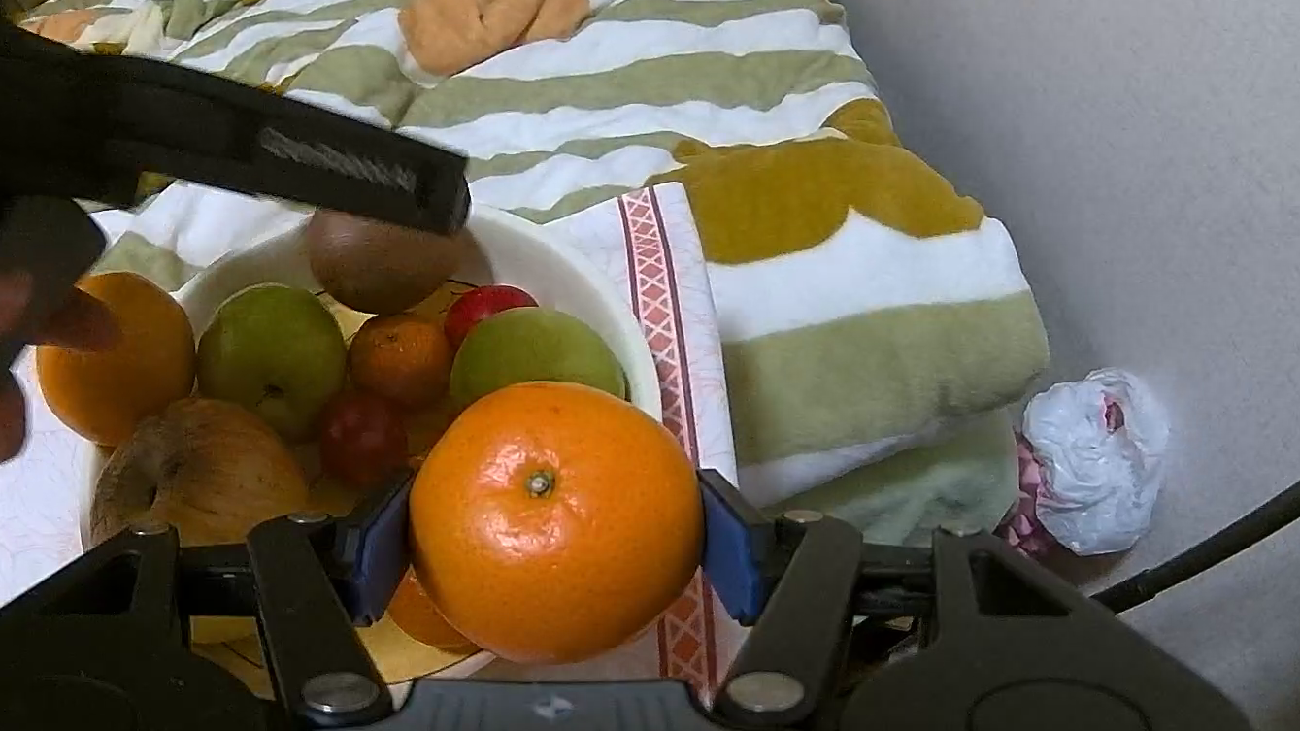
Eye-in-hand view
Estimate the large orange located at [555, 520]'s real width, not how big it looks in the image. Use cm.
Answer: 4.8 cm
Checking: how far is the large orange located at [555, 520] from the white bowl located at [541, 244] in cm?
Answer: 16.4 cm
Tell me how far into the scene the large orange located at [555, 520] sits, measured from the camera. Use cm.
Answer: 10.6 cm
